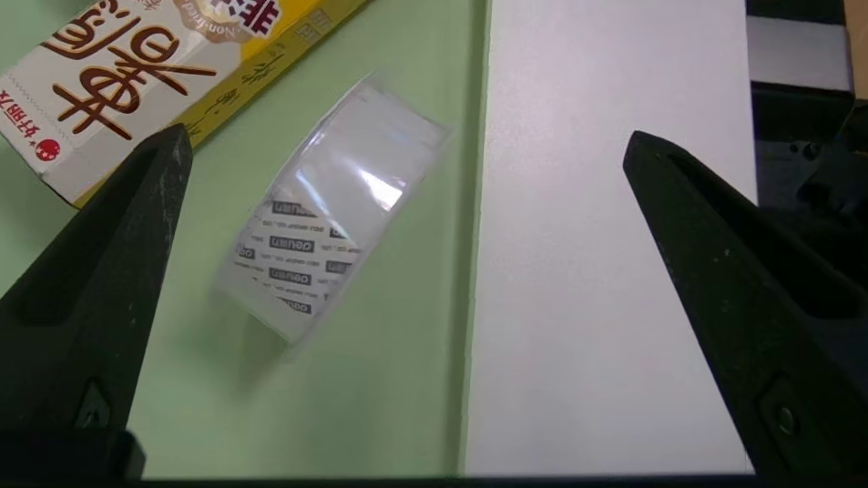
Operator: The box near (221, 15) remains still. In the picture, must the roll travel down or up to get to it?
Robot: Up
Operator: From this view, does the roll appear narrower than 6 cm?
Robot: Yes
